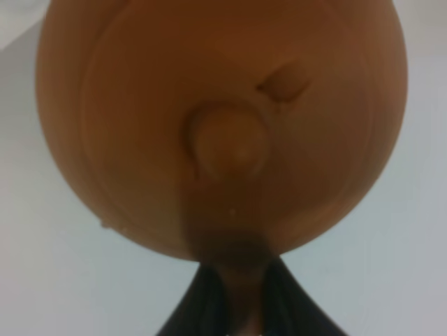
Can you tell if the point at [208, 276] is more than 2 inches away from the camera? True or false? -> true
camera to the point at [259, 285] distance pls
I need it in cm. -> 10.4 centimetres
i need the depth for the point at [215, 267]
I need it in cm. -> 11.0 centimetres
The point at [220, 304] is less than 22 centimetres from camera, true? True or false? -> true
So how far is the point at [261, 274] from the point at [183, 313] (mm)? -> 25 millimetres
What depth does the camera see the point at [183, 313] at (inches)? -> 3.5 inches
